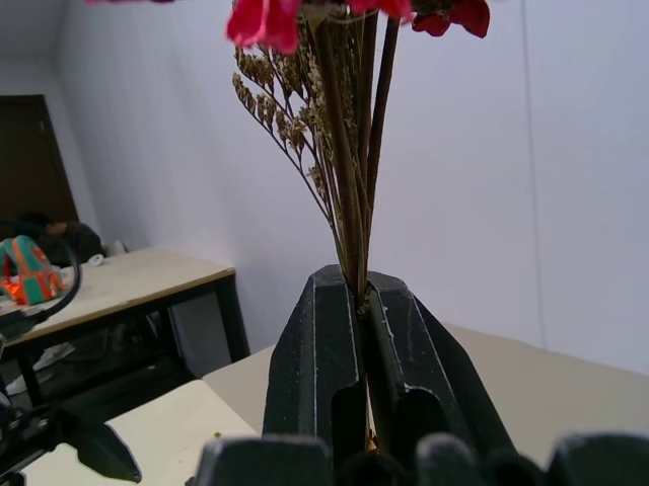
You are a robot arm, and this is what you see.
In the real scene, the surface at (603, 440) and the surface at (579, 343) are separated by 601 millimetres, point to point.
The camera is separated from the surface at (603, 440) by 48 millimetres.
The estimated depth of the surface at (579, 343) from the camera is 544 millimetres.
